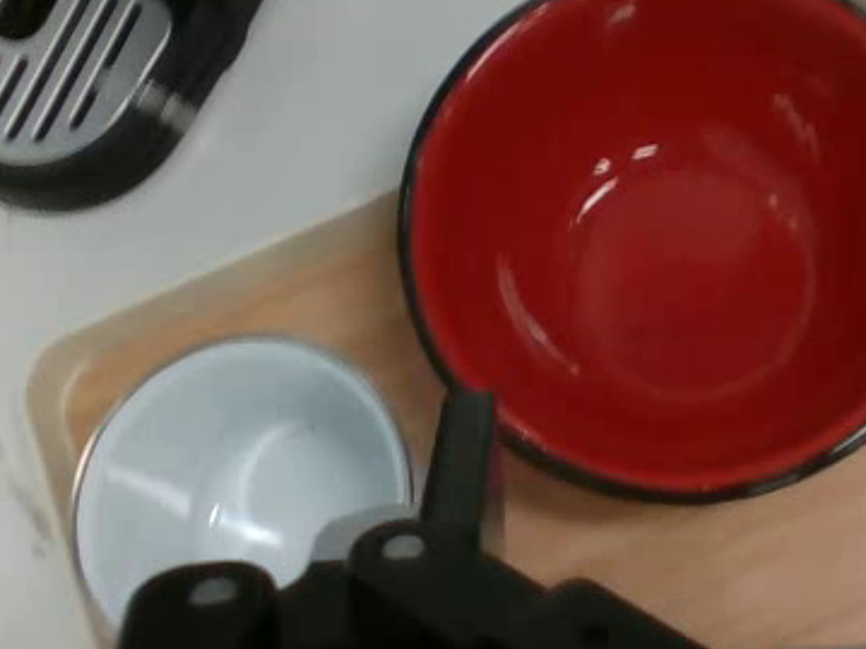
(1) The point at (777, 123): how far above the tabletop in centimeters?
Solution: 3 centimeters
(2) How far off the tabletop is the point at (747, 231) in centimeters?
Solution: 2 centimeters
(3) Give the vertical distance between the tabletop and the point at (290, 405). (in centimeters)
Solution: 3 centimeters
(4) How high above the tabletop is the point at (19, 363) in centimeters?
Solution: 0 centimeters
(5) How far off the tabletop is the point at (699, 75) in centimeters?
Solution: 4 centimeters
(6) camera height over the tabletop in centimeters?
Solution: 44 centimeters
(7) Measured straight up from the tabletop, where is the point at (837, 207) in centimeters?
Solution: 3 centimeters
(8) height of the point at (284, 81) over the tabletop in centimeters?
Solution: 0 centimeters
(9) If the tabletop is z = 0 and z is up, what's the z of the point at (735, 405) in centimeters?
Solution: 2 centimeters
